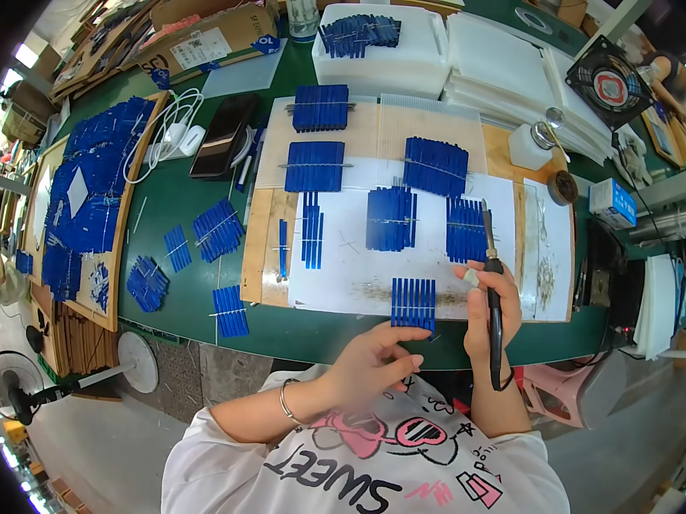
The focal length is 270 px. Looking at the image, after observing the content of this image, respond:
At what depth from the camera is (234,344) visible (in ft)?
1.129

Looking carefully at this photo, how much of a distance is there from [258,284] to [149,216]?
0.265 m

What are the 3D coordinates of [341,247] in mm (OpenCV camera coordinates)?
(-1, -11, 320)

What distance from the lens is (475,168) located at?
0.311 metres

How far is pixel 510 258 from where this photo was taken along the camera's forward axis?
302 millimetres

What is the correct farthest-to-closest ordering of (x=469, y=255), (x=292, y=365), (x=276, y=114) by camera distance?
(x=292, y=365)
(x=276, y=114)
(x=469, y=255)

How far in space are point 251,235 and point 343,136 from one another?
178mm

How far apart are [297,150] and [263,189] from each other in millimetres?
67

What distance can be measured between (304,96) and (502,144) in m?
0.300

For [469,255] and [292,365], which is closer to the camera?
[469,255]

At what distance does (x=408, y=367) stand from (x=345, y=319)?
0.109 meters

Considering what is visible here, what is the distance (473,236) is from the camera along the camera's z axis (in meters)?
0.308

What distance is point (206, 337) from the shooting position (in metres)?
0.349

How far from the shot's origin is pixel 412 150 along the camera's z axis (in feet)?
1.038

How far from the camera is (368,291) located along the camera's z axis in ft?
1.025

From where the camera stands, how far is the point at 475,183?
311mm

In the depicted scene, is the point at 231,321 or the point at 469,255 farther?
the point at 231,321

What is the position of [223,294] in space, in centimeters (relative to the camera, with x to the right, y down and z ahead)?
(-17.4, 5.3, 35.2)

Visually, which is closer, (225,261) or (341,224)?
(341,224)

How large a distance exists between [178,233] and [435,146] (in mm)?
406

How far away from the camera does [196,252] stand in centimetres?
36.0

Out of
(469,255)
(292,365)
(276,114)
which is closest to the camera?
(469,255)

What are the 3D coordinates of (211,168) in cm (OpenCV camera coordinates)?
(-19.4, -12.9, 33.9)
